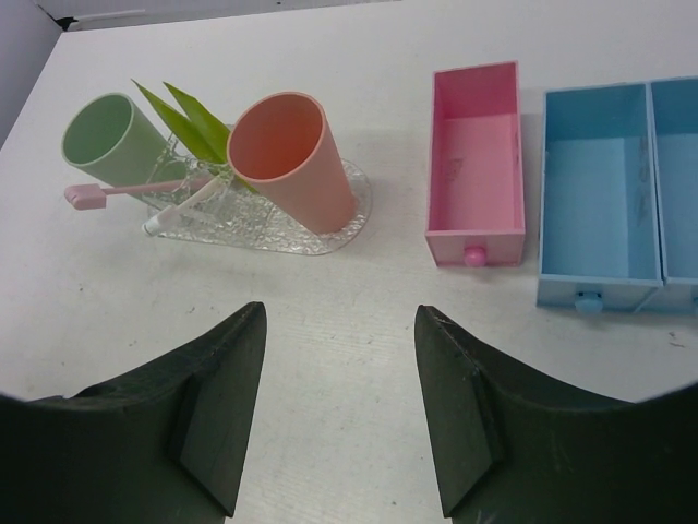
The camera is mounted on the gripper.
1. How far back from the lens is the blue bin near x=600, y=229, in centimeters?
That's 36.5 cm.
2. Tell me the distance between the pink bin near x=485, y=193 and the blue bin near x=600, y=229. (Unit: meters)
roughly 0.103 m
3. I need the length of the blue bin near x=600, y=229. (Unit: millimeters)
My estimate is 178 mm.
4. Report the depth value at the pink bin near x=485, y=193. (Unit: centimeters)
About 40.9 cm from the camera.
